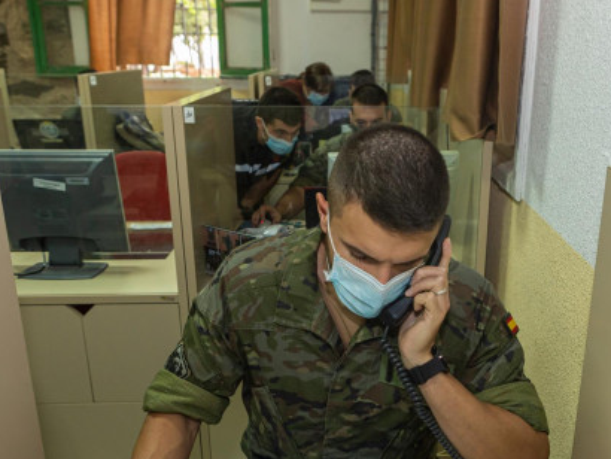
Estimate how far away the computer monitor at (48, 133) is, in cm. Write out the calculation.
Edges: (15, 133), (83, 133)
Physical size ≈ 33.2 cm
Apparent size = 83 − 15 = 68 px
Focal length ≈ 630 px
Distance = focal length × physical size / apparent size = 630 × 33.2 / 68 = 307.6 cm
